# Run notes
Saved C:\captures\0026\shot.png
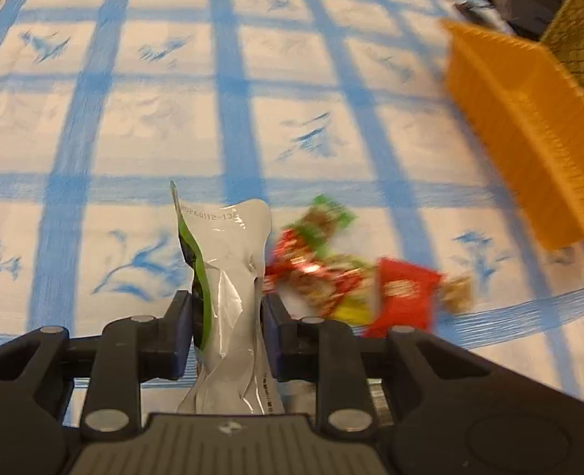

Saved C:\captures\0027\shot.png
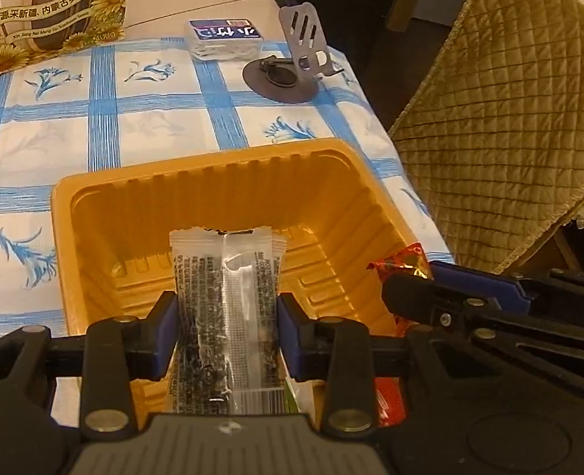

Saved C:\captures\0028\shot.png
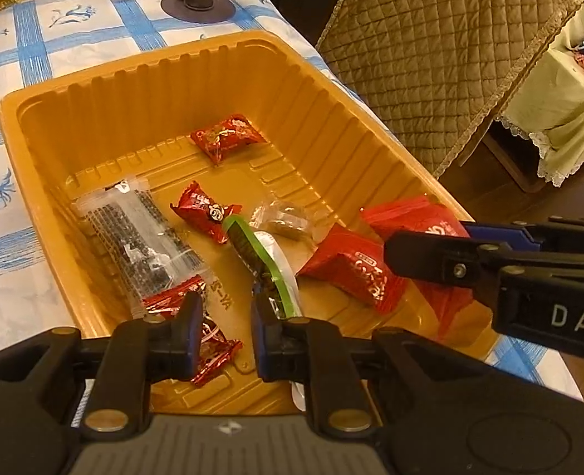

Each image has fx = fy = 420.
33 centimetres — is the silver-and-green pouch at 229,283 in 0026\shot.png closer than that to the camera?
Yes
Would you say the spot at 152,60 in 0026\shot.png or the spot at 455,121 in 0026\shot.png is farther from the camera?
The spot at 455,121 in 0026\shot.png
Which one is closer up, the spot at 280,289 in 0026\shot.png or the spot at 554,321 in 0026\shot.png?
The spot at 280,289 in 0026\shot.png
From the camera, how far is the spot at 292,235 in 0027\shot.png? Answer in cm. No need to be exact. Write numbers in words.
Thirty-three centimetres
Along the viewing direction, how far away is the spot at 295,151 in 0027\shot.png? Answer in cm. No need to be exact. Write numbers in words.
Twenty-nine centimetres
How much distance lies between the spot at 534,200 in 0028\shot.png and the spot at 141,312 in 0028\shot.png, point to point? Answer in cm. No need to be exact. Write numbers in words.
One hundred ninety-two centimetres
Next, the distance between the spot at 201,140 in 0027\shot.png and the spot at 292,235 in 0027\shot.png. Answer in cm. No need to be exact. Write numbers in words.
Thirteen centimetres
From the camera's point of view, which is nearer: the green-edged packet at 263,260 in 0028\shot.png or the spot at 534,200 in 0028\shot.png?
The green-edged packet at 263,260 in 0028\shot.png
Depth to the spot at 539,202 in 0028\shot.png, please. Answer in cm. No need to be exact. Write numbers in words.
One hundred seventy centimetres
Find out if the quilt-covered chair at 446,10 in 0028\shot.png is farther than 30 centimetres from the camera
Yes
